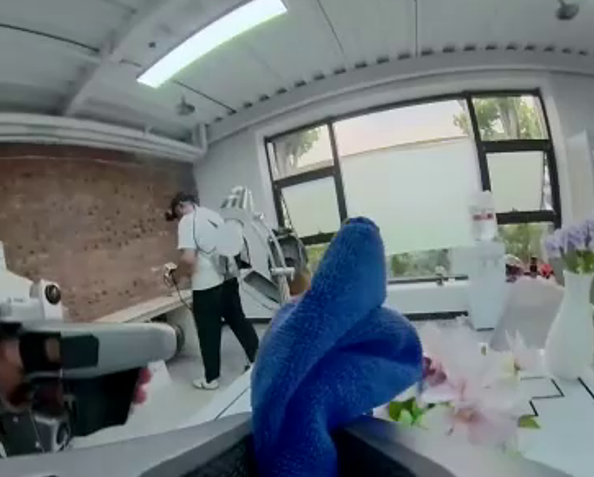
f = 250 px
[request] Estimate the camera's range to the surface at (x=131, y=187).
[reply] approx. 9 feet
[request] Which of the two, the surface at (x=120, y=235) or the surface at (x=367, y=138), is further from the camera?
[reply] the surface at (x=367, y=138)
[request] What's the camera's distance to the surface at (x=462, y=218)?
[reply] approx. 9 feet
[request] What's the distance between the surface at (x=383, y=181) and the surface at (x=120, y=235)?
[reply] approx. 10 feet
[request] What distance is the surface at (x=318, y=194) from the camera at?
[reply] approx. 11 feet
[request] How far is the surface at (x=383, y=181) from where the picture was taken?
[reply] approx. 10 feet
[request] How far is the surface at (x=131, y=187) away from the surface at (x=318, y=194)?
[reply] approx. 8 feet
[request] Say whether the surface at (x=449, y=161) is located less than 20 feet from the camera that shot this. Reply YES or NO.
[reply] YES
